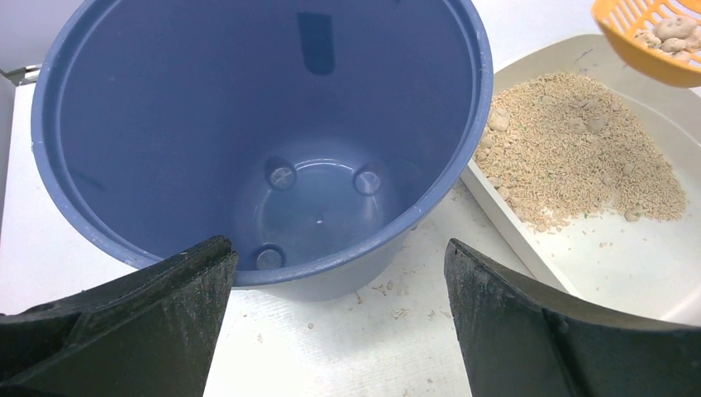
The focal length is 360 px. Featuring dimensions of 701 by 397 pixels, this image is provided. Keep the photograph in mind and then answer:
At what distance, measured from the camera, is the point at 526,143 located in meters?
0.444

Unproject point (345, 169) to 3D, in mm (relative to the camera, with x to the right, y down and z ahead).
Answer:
(-3, -42, 459)

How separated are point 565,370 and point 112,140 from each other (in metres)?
0.264

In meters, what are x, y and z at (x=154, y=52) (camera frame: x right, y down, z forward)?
(-0.142, -0.110, 0.258)

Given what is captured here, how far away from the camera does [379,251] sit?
154 mm

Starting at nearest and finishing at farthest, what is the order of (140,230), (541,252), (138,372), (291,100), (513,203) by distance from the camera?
(138,372)
(140,230)
(541,252)
(291,100)
(513,203)

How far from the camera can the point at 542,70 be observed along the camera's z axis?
46.8 cm

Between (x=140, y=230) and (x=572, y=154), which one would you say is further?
(x=572, y=154)

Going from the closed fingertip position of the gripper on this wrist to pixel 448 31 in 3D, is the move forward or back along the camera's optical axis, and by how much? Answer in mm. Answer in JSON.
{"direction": "forward", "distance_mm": 67}

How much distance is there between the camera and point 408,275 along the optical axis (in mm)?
416

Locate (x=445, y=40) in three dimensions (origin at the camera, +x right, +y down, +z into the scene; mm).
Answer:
(61, -101, 222)

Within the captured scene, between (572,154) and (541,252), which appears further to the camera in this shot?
(572,154)

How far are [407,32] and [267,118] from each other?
0.642 feet

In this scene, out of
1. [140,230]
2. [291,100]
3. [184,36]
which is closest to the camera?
[140,230]

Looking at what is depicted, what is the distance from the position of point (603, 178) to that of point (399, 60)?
0.327m

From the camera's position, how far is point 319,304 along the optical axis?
1.340 feet

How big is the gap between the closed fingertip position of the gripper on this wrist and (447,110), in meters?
0.137

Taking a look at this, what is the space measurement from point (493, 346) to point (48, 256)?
54.3 cm

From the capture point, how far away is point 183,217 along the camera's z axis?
0.969ft

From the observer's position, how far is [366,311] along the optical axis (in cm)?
40.3

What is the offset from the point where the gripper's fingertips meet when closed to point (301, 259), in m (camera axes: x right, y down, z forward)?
(-0.050, 0.049, 0.271)

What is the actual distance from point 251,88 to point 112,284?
0.293 m

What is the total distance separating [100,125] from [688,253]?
587 millimetres

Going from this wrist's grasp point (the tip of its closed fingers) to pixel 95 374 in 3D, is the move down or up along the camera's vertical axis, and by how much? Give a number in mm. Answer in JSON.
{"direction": "down", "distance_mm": 17}

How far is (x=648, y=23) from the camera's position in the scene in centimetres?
26.8

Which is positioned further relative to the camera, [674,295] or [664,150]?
[664,150]

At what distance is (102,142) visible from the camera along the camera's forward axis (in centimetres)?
22.0
